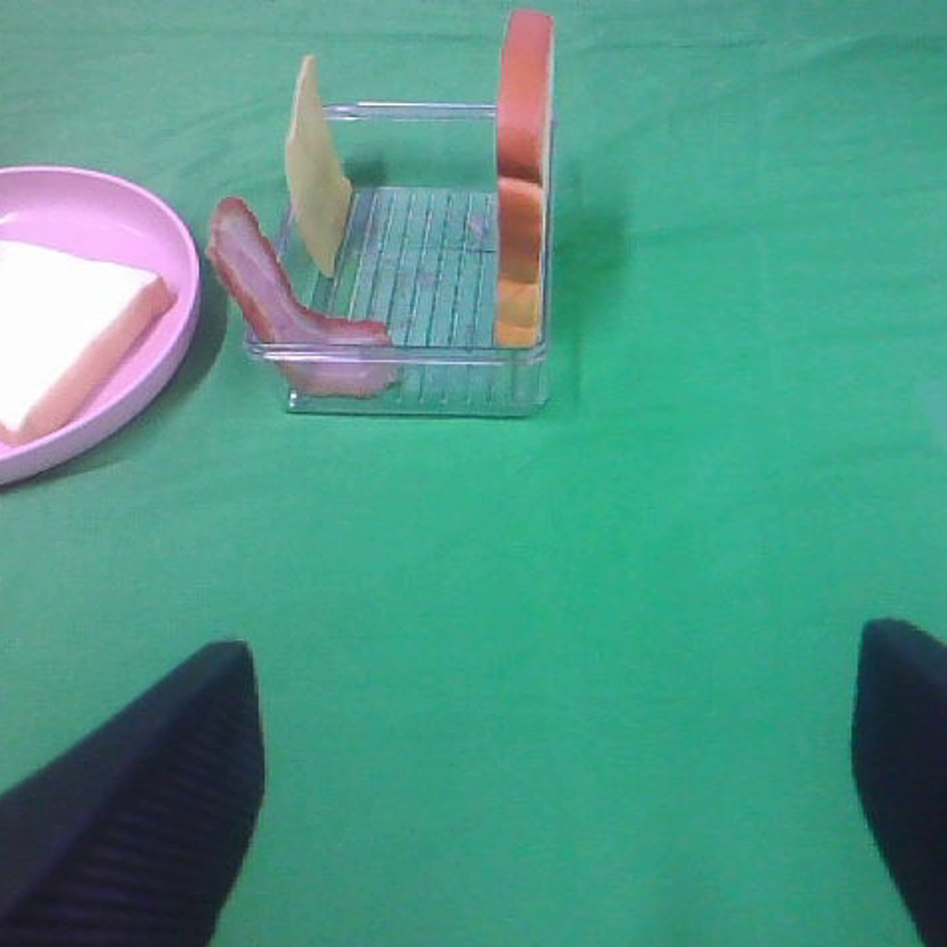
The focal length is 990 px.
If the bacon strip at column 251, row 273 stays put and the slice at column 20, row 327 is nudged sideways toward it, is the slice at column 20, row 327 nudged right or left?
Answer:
right
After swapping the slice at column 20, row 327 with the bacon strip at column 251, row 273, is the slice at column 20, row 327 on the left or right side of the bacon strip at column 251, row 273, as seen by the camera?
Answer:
right
